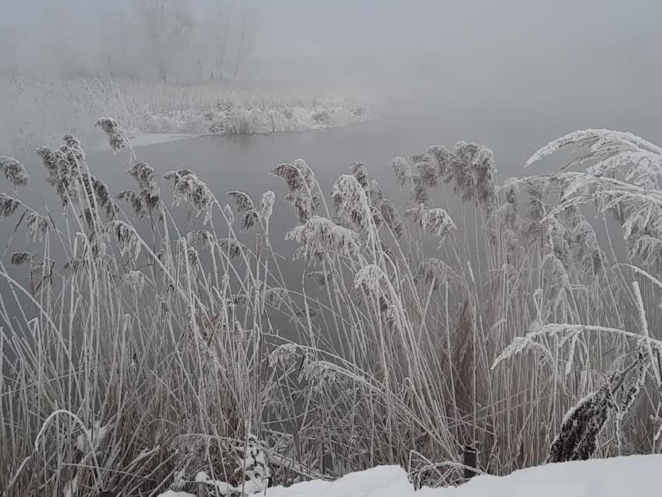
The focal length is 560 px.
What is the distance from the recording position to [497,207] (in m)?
2.42

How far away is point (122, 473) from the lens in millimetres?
1823

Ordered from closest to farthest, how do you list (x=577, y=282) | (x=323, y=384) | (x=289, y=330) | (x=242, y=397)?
(x=242, y=397), (x=323, y=384), (x=577, y=282), (x=289, y=330)

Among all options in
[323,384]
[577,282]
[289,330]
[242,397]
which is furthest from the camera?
[289,330]

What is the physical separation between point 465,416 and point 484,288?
3.20 ft

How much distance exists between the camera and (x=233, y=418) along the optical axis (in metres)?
1.95

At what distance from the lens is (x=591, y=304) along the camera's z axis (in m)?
2.63

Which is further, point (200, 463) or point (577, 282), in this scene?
point (577, 282)

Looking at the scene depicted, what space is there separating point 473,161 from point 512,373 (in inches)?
32.3

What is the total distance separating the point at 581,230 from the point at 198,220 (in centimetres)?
339

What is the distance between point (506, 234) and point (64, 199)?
5.97ft

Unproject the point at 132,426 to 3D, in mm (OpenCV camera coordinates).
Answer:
(-742, 666, 2132)

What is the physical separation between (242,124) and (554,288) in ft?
26.1

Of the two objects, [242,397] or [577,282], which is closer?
[242,397]

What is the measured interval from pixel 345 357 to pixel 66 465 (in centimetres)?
144

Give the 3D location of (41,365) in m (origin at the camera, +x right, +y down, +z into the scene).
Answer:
(-1.01, 0.41, 1.99)

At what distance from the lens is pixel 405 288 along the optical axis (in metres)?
2.47

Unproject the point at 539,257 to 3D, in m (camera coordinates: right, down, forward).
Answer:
(0.94, 0.04, 2.47)

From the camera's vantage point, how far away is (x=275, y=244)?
465 centimetres

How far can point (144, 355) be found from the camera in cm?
216

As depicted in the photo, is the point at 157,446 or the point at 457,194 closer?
the point at 157,446

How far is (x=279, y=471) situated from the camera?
1852 mm

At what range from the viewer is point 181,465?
72.2 inches
